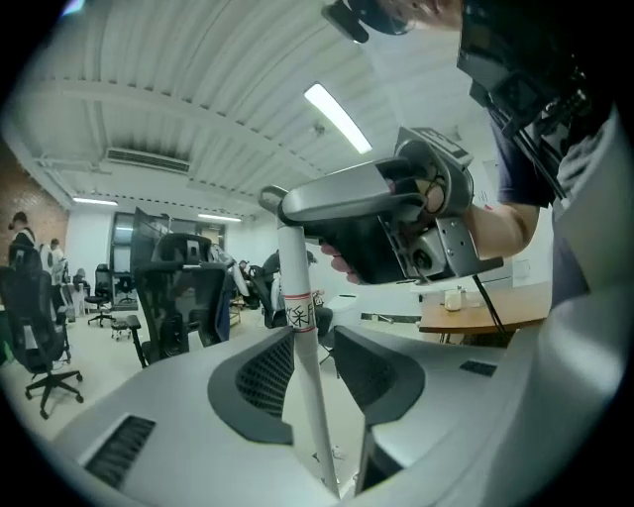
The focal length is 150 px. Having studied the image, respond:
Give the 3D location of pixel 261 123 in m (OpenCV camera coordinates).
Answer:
(-0.694, -1.692, 1.595)

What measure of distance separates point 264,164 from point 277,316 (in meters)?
2.592

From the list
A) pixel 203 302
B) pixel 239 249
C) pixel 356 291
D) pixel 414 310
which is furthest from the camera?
pixel 239 249

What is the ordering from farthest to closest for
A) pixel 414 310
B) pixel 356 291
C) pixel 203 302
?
pixel 356 291 → pixel 414 310 → pixel 203 302

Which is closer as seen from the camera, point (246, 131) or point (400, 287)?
point (246, 131)

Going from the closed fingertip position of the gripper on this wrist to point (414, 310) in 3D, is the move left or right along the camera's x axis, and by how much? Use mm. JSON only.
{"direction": "right", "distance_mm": 1570}

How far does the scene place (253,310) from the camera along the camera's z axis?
132.27 inches

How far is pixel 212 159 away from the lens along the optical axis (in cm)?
208.8

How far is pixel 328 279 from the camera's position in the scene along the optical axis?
3017mm

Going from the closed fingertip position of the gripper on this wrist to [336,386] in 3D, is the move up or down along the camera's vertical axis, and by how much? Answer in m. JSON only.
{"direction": "down", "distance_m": 1.113}

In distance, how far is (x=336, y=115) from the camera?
1.211m

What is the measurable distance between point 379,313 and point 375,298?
0.267 metres

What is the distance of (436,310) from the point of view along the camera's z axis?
65.3cm

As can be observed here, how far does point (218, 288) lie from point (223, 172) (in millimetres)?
2716

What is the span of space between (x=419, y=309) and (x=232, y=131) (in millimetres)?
3643

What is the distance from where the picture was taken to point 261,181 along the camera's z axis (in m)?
3.074

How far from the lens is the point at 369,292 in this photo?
2.453 metres

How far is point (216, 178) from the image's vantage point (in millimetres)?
2652

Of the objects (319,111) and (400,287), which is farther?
(400,287)

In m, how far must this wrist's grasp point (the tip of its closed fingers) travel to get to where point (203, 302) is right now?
0.941

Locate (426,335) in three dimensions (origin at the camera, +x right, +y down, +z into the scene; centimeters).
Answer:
(149.6, 113.8, 152.9)

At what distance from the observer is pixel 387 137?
75.36 inches

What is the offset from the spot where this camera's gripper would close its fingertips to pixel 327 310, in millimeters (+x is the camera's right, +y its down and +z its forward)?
(167, 687, 1608)

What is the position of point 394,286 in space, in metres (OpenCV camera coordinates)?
(1.320, 0.608, 2.197)

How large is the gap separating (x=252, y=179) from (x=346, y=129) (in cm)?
230.0

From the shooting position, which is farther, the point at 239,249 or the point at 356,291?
the point at 239,249

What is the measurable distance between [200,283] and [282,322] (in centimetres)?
118.4
